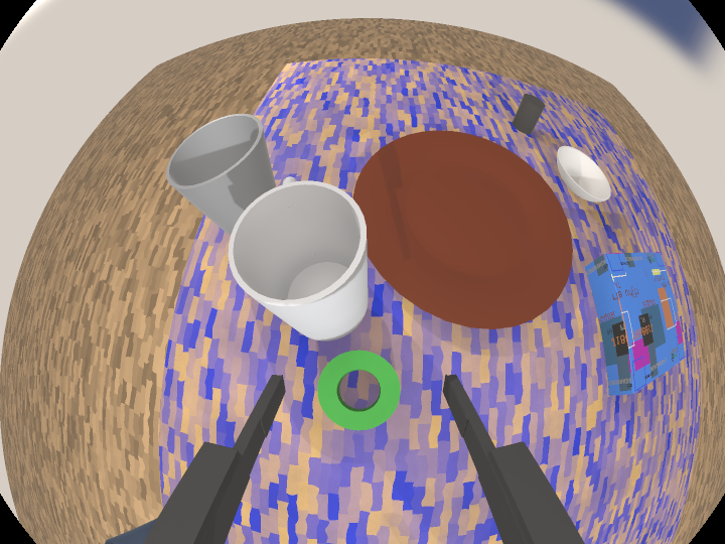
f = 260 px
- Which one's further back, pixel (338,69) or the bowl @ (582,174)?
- I think pixel (338,69).
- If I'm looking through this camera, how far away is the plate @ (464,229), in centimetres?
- Close to 24.7 cm.
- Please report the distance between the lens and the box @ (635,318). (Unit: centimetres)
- 16.6 cm from the camera.
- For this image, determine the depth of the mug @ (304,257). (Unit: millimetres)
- Roughly 218 mm from the viewpoint.
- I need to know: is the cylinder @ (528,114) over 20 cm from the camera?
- Yes
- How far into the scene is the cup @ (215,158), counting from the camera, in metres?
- Looks like 0.205 m.
